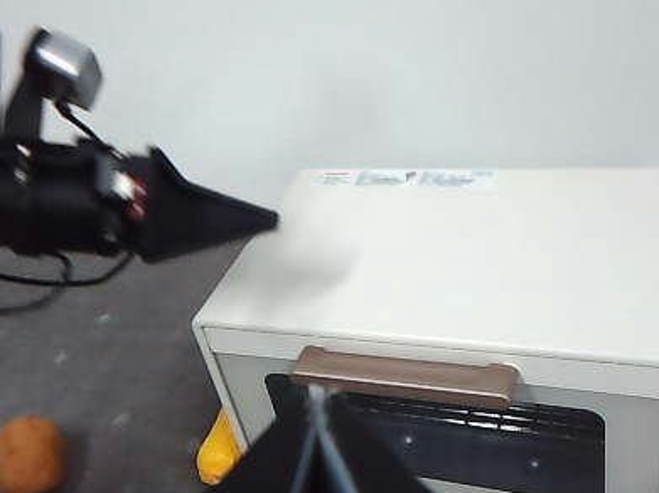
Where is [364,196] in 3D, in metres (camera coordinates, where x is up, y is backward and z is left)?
(0.040, -0.605, -0.028)

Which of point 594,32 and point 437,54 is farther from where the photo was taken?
point 437,54

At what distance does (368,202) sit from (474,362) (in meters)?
0.191

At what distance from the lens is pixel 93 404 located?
2.489 feet

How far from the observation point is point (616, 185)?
549 millimetres

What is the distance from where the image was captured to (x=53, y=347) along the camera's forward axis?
854mm

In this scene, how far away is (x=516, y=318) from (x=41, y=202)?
27.6cm

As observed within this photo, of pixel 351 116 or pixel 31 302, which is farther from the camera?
pixel 31 302

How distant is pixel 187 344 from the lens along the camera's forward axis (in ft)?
2.675

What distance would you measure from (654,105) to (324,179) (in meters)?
0.359

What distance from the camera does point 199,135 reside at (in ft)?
3.081

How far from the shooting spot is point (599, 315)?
1.437 ft

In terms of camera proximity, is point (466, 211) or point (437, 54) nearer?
point (466, 211)

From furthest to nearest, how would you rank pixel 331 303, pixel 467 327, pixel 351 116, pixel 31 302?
1. pixel 31 302
2. pixel 351 116
3. pixel 331 303
4. pixel 467 327

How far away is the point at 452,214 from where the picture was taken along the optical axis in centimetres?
55.7

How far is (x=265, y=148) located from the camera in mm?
923

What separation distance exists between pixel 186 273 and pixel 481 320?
548 millimetres

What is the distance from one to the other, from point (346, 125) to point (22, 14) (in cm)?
40.6

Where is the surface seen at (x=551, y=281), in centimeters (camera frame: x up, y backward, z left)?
(-2.2, -47.1, -13.8)

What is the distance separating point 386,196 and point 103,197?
25.3cm

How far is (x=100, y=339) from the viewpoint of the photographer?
2.792 ft

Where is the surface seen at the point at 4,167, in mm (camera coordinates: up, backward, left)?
(42, -404, 172)

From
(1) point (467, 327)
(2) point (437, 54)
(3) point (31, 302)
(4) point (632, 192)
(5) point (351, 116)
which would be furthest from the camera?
(3) point (31, 302)
